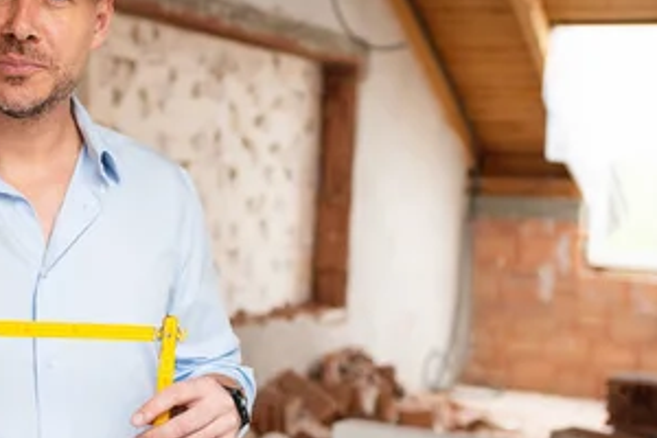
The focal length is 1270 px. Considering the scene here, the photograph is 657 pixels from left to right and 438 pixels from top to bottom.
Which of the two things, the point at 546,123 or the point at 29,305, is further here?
the point at 546,123

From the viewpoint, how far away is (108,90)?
5455mm

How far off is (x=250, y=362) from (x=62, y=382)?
5194mm

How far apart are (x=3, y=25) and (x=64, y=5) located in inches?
3.1

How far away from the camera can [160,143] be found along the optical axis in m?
5.92

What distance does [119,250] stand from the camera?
146 cm

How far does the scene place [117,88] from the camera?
5526mm

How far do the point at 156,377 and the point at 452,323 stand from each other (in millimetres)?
7759

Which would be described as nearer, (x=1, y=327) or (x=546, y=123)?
(x=1, y=327)

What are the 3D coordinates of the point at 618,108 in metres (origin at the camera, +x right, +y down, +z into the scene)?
(1.88, -0.71, 8.55)

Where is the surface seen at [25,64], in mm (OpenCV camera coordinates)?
(-329, -168, 1368)

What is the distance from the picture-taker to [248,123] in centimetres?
674

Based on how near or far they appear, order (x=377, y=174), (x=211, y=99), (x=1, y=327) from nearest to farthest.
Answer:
(x=1, y=327) → (x=211, y=99) → (x=377, y=174)

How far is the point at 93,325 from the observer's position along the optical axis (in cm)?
127

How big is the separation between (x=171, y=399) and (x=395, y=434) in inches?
93.2

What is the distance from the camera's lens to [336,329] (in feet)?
24.6

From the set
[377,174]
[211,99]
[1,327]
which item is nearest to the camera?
[1,327]

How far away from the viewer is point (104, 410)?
1.41 m

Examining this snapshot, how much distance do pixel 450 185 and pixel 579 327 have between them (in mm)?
1317

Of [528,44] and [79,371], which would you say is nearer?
[79,371]

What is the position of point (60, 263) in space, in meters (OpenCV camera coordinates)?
(-0.30, 0.05, 1.40)

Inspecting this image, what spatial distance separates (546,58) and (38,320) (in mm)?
7029

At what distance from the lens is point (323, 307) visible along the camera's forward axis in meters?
7.46
